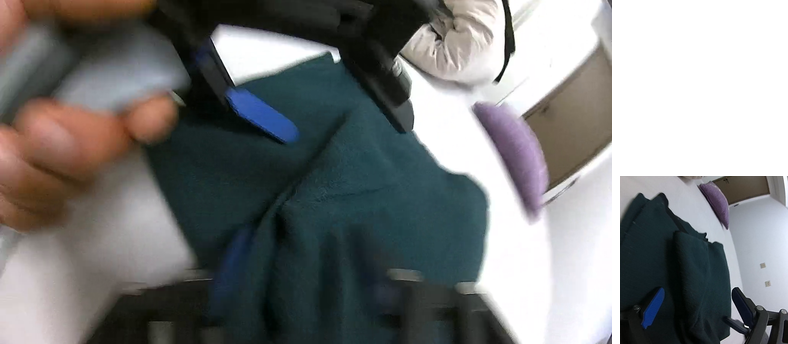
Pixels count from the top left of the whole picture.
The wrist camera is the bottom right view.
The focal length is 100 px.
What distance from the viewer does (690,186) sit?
361 millimetres

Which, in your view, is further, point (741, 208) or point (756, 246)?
point (741, 208)

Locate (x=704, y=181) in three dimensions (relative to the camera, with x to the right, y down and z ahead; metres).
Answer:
(0.057, -1.760, 1.608)

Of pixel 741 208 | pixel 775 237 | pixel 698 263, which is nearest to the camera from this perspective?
pixel 698 263

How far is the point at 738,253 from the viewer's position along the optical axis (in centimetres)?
169.0

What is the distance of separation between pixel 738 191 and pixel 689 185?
87.70 inches

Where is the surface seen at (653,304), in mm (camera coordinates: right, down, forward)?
(-51, 45, 81)

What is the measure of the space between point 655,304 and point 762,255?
1729 millimetres

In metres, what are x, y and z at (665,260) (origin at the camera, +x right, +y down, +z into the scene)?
(-0.054, 0.001, 0.126)

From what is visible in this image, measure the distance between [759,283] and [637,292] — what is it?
157.0 cm

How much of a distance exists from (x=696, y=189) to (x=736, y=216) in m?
1.924

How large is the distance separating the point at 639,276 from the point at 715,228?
479 millimetres

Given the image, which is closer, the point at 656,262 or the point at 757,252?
the point at 656,262

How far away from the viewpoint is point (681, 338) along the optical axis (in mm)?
104

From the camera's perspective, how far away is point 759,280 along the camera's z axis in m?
1.308

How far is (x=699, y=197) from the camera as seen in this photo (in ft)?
1.406

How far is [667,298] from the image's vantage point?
113mm

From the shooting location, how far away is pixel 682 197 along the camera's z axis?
0.829 feet

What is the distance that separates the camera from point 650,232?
11.3 centimetres

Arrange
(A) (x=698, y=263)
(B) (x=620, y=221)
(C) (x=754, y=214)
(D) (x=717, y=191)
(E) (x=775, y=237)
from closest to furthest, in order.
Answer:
1. (B) (x=620, y=221)
2. (A) (x=698, y=263)
3. (D) (x=717, y=191)
4. (E) (x=775, y=237)
5. (C) (x=754, y=214)

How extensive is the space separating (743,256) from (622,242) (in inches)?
68.50

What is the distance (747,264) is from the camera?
1.526 meters

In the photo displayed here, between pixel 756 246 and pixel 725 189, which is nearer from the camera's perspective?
pixel 756 246
